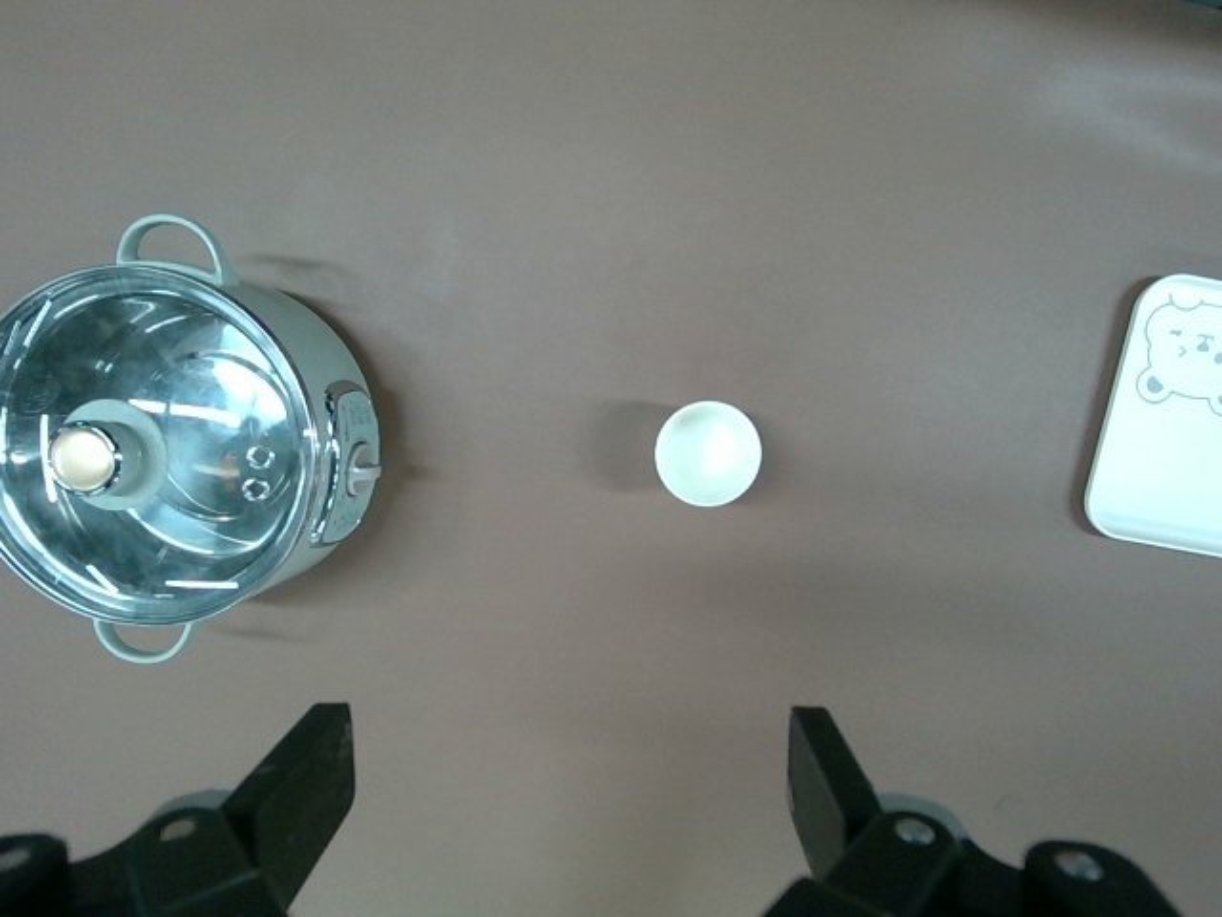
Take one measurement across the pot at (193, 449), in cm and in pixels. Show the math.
Physical size: about 23.9 cm
Edges: (58, 279), (267, 587)
Size in pixels = sqrt((267 - 58)^2 + (587 - 279)^2) = 372 px
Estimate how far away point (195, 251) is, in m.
0.601
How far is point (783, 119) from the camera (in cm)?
58.9
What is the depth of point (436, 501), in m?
0.627
